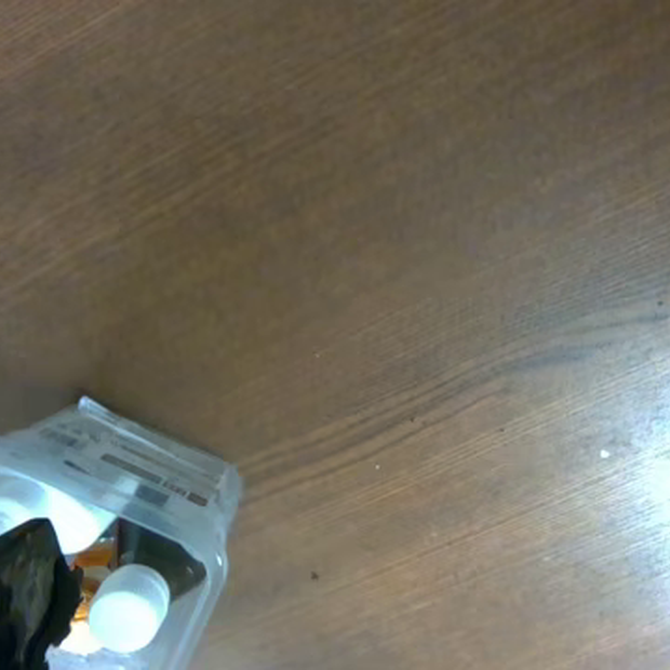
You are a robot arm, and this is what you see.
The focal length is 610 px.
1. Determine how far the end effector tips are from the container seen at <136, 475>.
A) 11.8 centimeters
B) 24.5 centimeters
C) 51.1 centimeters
B) 24.5 centimeters
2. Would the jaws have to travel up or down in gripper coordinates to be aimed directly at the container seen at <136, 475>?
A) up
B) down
B) down
